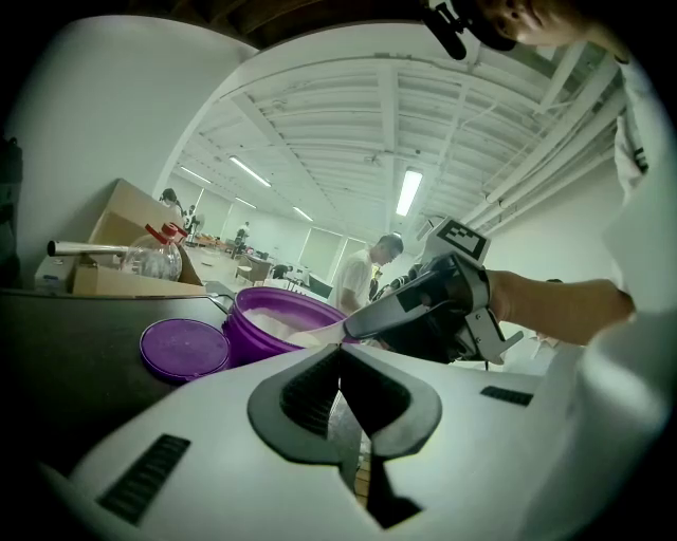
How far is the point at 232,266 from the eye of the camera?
15.242 ft

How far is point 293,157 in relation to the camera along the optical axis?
2401 mm

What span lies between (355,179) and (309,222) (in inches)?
100.98

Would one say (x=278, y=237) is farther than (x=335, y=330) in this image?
Yes

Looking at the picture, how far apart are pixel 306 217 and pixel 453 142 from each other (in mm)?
4212

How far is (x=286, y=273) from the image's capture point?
4632 mm

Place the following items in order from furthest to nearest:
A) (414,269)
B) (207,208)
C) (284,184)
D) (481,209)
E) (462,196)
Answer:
(207,208) → (284,184) → (462,196) → (481,209) → (414,269)

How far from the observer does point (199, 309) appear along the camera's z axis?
33.7 centimetres

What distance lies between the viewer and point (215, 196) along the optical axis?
4224 mm

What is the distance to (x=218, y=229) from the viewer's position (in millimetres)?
4442

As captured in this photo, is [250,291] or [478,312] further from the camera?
[250,291]

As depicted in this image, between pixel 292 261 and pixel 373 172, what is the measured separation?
3.506 m

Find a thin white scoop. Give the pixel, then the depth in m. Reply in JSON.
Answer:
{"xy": [315, 337], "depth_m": 0.153}

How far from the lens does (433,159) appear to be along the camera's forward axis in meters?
1.476

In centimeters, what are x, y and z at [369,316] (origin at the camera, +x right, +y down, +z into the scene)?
(3.1, 4.7, 14.4)

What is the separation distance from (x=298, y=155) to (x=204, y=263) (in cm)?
395.7

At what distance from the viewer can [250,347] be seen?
120mm

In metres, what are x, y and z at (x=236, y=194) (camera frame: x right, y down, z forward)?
(-3.309, -2.392, 4.551)
